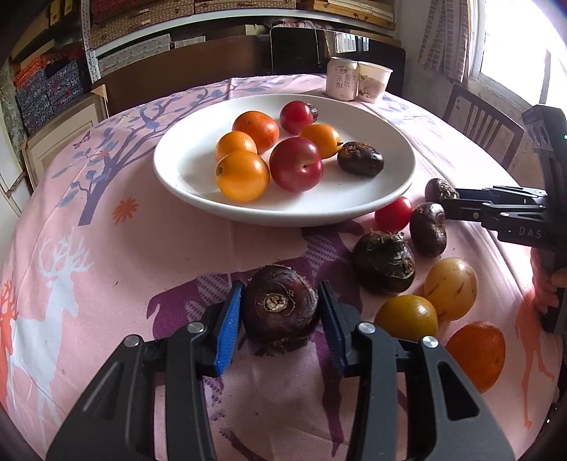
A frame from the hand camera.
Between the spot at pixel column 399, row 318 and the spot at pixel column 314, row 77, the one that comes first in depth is the spot at pixel column 399, row 318.
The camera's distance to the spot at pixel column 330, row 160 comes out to 19.8 centimeters.
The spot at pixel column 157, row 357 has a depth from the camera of 6.3 centimeters.
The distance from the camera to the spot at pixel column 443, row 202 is 15.4 centimeters.
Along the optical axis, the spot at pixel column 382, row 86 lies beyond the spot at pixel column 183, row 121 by 11.9 centimeters.
